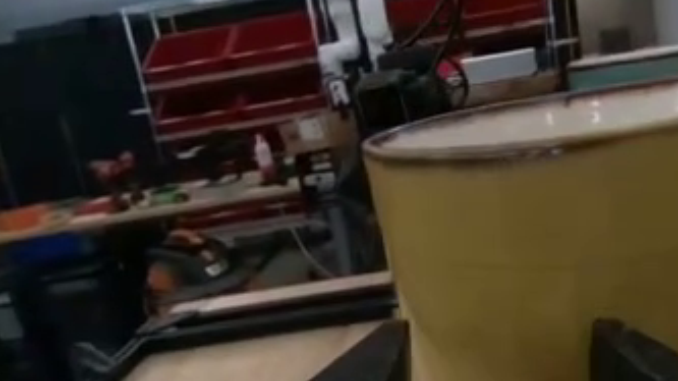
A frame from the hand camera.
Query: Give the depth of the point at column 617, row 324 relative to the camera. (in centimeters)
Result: 10 centimeters, roughly.
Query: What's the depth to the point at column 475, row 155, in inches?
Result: Its depth is about 5 inches.
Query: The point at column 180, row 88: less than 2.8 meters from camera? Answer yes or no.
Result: No.
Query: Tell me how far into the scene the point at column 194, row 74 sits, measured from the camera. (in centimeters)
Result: Its depth is about 380 centimeters.
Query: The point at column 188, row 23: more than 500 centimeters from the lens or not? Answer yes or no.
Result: No.
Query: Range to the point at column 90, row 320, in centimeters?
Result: It's about 293 centimeters away.
